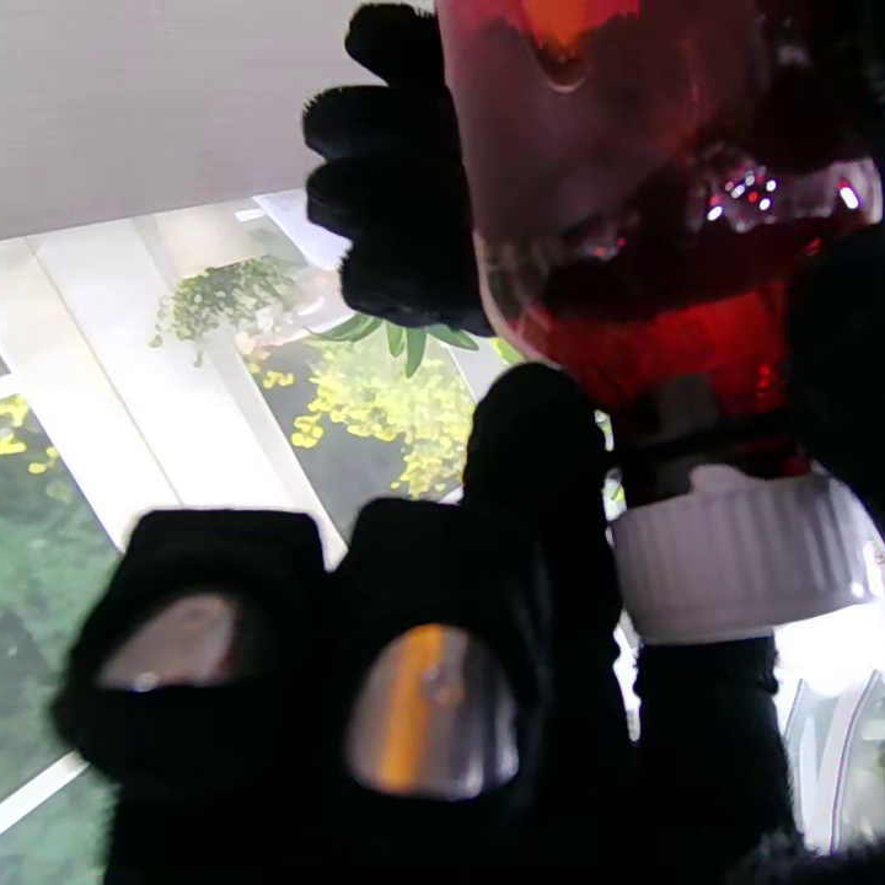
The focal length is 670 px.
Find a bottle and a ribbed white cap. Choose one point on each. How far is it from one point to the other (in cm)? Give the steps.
Bottle: at (668, 164), depth ~ 8.9 cm
Ribbed white cap: at (739, 554), depth ~ 8.5 cm
Difference across the image ~ 5.2 cm
Depth difference = 8.9 - 8.5 = 0.4 cm
Distance = sqrt(difference across the image**2 + depth difference**2) = sqrt(5.2**2 + 0.4**2) = 5.2 cm
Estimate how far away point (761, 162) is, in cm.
8.6
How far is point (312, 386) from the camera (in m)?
0.53
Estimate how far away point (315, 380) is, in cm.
53.7
